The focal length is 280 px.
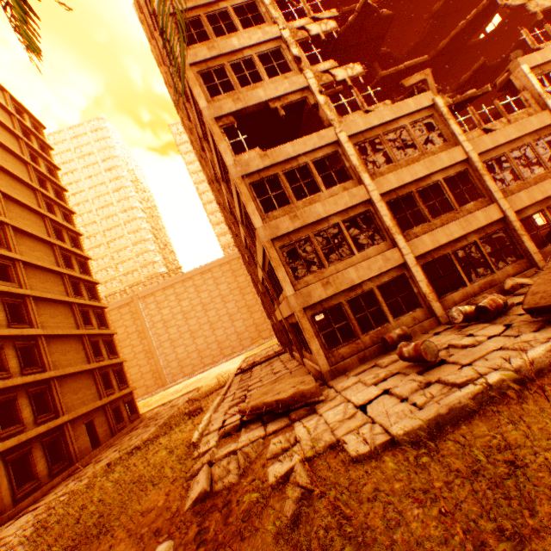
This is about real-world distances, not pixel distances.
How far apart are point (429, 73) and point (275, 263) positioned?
48.7 ft

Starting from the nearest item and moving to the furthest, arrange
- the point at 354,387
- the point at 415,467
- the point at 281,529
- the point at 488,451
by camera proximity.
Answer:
the point at 488,451 < the point at 415,467 < the point at 281,529 < the point at 354,387

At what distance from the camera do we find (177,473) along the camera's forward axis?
8234mm

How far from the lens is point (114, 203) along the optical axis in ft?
221

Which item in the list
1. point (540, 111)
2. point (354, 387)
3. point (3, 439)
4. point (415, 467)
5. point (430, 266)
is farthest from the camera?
point (430, 266)

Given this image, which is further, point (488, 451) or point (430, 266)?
point (430, 266)

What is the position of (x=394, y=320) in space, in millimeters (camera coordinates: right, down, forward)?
(4673, 1771, 10797)

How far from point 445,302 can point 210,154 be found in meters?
15.1

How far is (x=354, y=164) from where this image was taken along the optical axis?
1179cm

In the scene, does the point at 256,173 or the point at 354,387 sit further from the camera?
the point at 256,173

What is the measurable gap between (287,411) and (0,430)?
52.8ft

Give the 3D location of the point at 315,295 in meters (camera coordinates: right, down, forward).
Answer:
(1.55, 0.78, 10.65)

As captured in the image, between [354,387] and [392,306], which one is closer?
[354,387]

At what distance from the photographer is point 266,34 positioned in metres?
13.0

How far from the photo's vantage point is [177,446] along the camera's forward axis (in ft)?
32.0

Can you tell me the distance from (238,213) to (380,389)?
11.4 metres

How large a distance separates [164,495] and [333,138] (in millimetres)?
14051

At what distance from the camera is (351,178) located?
11.9 m

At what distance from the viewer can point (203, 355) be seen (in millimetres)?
52844

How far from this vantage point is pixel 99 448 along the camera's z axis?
20109mm

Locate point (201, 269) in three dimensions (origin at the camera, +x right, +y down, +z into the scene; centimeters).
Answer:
(-1493, -113, 5588)

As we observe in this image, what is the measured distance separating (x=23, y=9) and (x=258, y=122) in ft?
42.2

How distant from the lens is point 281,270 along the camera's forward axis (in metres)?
10.8
